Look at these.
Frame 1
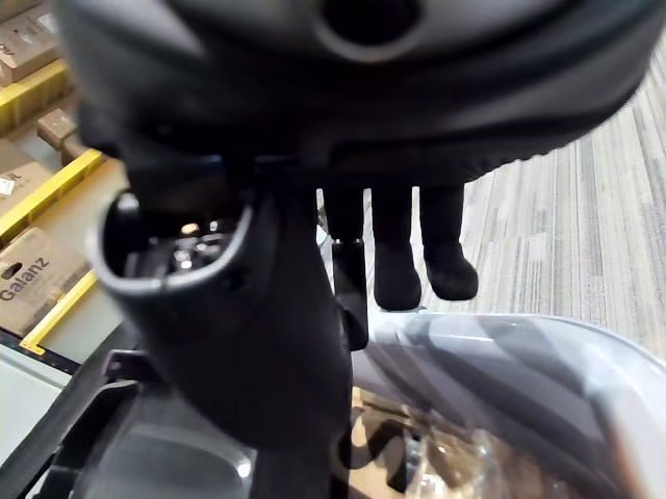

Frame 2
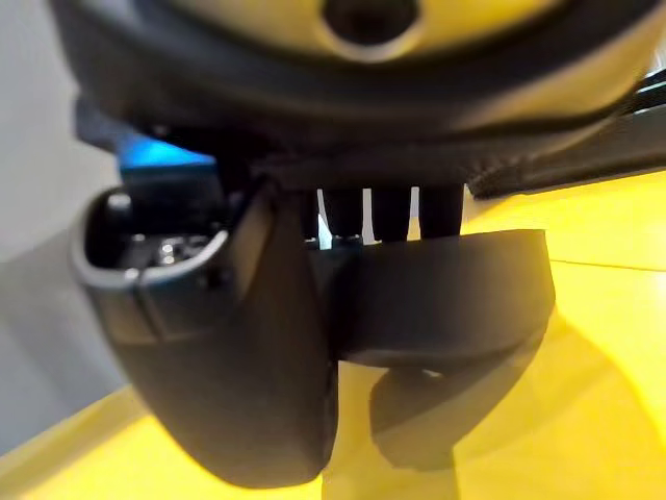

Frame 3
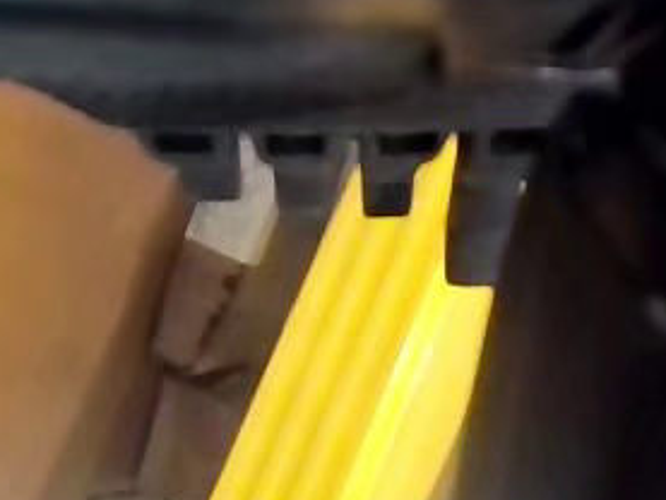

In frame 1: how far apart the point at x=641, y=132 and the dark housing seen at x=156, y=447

110.3 centimeters

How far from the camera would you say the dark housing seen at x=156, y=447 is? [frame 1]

15.8 centimeters

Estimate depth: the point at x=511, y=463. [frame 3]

6.1 centimeters

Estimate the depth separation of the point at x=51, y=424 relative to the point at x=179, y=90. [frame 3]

45.4 centimeters

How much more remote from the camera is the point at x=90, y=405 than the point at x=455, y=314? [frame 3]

24.2 centimeters

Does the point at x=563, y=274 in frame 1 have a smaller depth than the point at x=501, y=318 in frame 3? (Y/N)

N

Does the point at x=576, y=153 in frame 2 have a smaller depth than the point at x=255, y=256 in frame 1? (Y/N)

N

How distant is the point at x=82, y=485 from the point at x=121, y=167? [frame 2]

20.9 centimeters

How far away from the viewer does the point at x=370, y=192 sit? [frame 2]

15.2 centimeters

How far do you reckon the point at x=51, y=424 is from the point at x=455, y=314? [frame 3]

36.5 centimeters

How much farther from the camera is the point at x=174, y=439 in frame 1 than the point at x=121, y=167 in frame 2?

10.4 centimeters

